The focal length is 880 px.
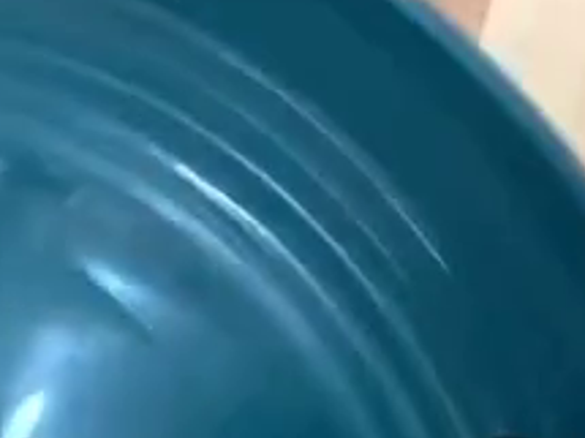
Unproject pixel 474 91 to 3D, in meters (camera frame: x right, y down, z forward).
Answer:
(0.025, -0.017, 0.129)

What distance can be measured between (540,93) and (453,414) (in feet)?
0.183

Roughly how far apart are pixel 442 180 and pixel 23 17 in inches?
2.66

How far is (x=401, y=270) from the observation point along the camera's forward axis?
13.2 centimetres

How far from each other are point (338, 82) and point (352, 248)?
0.079 ft

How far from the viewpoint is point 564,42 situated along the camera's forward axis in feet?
0.504

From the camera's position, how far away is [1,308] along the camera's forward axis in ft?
0.434

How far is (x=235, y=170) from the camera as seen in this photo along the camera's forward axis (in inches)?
5.40

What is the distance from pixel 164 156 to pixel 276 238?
2.2 centimetres

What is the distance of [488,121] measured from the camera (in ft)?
0.424

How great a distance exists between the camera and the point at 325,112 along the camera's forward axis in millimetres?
134

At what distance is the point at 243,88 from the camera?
0.444 feet

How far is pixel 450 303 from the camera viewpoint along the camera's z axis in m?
0.130

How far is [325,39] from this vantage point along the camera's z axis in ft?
0.434

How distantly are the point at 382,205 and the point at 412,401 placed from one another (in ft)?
0.095

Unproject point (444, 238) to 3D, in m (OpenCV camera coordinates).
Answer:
(0.021, 0.003, 0.131)

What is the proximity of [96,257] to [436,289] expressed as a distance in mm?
52

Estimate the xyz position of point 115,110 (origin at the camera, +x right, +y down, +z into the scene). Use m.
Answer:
(-0.028, -0.017, 0.138)
